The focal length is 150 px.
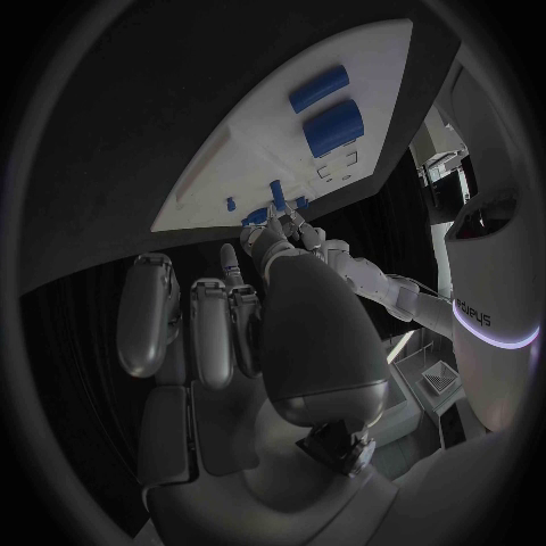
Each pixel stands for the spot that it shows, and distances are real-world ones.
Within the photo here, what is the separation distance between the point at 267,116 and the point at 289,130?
0.035m

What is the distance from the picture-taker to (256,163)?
157 millimetres

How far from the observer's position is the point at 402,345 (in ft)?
4.449

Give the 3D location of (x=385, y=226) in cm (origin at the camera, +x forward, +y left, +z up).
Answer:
(127.3, -117.4, 36.4)

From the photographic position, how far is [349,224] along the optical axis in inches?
54.08

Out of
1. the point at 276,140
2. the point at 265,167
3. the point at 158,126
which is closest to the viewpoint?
the point at 158,126

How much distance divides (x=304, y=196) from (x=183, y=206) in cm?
27.1

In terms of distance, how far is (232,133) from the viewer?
0.108 metres

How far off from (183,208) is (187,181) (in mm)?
74

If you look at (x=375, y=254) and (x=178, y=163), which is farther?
(x=375, y=254)

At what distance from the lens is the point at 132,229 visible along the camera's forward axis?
0.623 feet

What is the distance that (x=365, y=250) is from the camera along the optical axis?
1429 mm

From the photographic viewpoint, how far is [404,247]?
123.2 cm

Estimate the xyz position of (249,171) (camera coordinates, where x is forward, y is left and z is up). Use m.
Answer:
(0.169, 0.024, 0.097)

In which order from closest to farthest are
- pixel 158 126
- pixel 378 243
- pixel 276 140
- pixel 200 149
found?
1. pixel 158 126
2. pixel 200 149
3. pixel 276 140
4. pixel 378 243

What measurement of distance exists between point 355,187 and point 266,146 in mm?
425

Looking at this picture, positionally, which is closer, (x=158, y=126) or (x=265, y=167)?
(x=158, y=126)

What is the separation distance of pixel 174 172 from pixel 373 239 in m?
1.721

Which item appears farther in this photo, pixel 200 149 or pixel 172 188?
pixel 172 188

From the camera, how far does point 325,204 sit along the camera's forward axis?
0.552 meters

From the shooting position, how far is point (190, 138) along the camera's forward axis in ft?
0.366

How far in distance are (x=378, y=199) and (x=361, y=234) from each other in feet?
1.109

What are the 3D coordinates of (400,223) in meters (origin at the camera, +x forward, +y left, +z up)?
(1.172, -1.316, 0.386)
